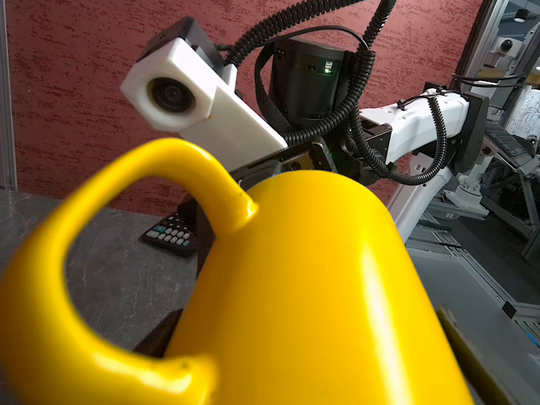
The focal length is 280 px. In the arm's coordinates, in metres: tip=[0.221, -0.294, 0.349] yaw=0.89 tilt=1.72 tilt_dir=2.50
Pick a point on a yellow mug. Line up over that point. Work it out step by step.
Yellow mug: at (315, 249)
Spot straight below the gripper: below the picture
Gap right in the picture: about -0.006 m
Gap up in the picture: about -0.011 m, after correcting for the viewing angle (in raw pixels, the point is above the landing spot)
Picture right, in the arm's axes = (cos(yaw), sin(yaw)) = (cos(0.89), sin(0.89)) = (0.629, 0.777)
Picture up, in the arm's axes = (-sin(yaw), cos(yaw)) = (-0.777, 0.629)
Move = gap right * picture right + gap up * picture up = -0.006 * (0.629, 0.777) + (-0.011) * (-0.777, 0.629) = (0.005, -0.012) m
Goal = tip + move = (0.221, -0.294) + (0.005, -0.012) = (0.226, -0.306) m
Distance to move = sqrt(0.005^2 + (-0.012)^2) = 0.013 m
Lined up before moving (within 0.02 m)? 0.013 < 0.02, so yes
